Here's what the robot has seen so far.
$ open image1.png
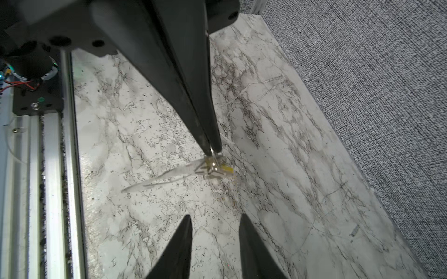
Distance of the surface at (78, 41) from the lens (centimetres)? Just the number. 7.7
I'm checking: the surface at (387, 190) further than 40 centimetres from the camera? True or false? True
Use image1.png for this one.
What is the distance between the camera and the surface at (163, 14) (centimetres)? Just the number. 6.2
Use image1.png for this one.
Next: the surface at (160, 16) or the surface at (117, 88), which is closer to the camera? surface at (160, 16)
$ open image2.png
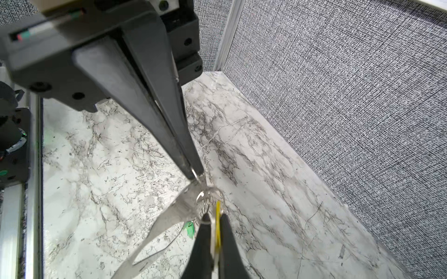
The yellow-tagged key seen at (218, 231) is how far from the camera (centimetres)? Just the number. 7.9
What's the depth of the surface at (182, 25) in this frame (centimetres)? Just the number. 10.5
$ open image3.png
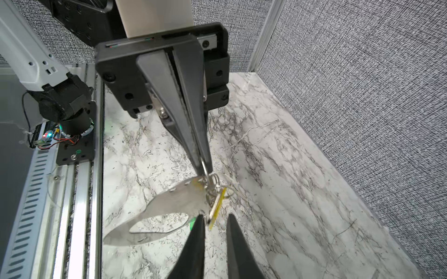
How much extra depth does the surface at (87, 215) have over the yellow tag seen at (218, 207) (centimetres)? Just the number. 22.3
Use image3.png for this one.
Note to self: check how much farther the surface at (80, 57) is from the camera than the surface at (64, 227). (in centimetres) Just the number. 28.3
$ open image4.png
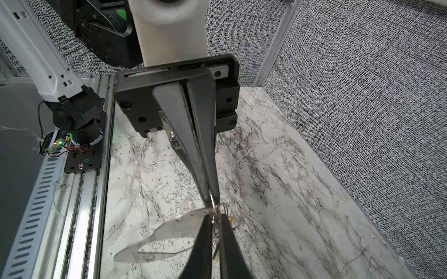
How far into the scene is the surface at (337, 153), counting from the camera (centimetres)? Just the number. 58.8
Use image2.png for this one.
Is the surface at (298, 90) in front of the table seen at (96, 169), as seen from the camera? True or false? False
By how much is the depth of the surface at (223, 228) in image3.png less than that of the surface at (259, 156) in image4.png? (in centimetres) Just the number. 18.2
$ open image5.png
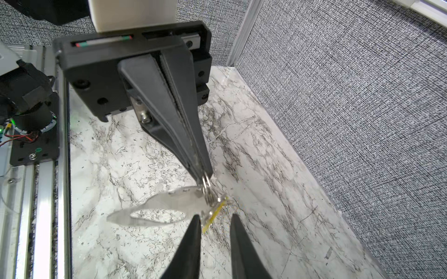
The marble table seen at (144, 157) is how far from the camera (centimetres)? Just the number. 42.1
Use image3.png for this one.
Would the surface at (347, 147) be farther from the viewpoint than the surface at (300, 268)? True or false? True
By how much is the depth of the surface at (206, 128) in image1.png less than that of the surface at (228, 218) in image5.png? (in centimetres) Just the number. 32.0
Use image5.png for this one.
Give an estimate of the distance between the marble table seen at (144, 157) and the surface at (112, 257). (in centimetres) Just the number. 20.3
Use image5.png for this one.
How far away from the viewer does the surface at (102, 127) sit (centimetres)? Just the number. 42.9
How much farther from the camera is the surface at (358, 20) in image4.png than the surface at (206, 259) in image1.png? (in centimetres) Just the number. 21.2
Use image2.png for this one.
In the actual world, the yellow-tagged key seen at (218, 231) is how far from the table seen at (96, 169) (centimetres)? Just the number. 39.0
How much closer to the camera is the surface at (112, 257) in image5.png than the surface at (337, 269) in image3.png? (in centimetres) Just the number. 7.2
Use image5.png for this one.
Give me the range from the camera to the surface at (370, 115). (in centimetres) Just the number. 47.5
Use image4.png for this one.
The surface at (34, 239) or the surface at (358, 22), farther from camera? surface at (358, 22)
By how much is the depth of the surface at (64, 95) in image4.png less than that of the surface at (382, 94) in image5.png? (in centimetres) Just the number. 13.0
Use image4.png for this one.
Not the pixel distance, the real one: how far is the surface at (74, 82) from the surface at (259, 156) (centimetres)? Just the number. 52.2
